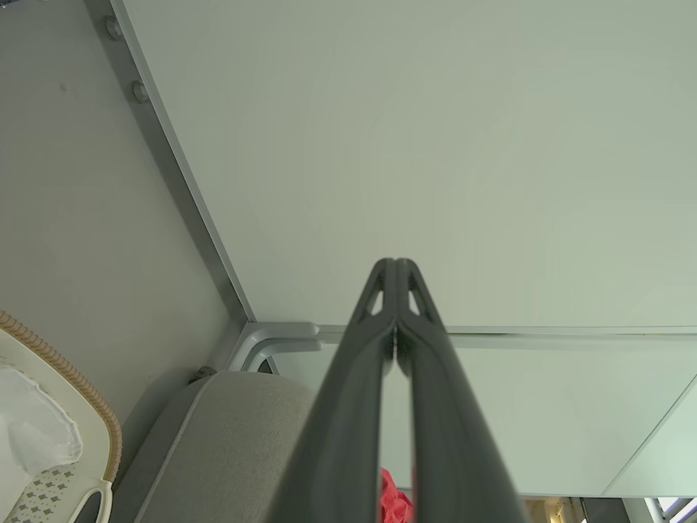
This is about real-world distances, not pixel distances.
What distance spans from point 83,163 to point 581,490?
1.624 meters

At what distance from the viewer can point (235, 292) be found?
2.803ft

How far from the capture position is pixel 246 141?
0.641 meters

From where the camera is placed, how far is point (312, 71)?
0.566 metres

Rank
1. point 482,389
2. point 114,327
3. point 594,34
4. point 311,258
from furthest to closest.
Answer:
point 482,389, point 311,258, point 114,327, point 594,34

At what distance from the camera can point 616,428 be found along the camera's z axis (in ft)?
2.910

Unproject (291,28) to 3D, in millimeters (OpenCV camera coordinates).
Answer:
(-84, -347, 537)

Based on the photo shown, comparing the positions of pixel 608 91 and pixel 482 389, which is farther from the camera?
pixel 482 389

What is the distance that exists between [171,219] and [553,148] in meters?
0.764

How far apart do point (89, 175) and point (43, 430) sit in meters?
0.397

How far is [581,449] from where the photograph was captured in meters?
0.966

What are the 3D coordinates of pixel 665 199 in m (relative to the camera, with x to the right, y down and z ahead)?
(0.565, -0.113, 0.560)

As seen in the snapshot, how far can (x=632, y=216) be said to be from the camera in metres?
0.590

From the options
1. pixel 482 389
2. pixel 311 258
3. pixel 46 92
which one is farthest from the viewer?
pixel 482 389

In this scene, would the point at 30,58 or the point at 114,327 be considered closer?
the point at 30,58

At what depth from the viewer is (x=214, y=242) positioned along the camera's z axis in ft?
2.543

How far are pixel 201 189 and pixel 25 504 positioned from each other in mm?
527

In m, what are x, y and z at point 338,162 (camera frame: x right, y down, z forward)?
(-0.015, -0.179, 0.643)

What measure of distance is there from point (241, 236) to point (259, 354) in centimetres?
35.0

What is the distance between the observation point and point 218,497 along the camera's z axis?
51.8 cm

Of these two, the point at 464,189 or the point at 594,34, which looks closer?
the point at 594,34

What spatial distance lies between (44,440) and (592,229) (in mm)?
886

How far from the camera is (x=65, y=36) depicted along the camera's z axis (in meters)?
0.567
